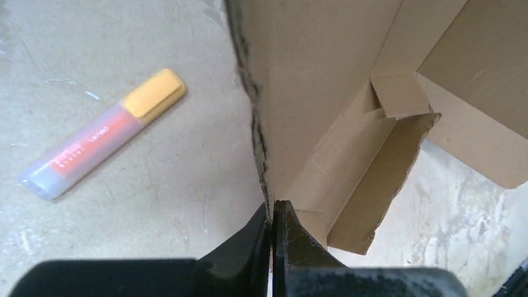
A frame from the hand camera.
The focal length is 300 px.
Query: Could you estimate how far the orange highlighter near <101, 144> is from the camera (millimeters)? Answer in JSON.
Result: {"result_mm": 193}
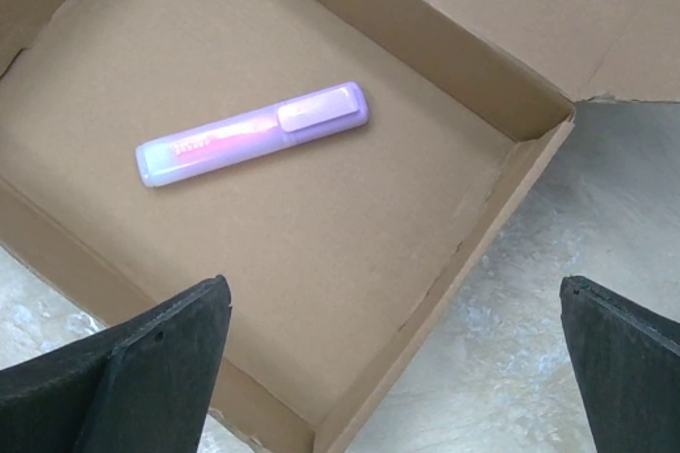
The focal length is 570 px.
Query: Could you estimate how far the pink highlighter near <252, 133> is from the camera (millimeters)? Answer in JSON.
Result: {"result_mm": 285}
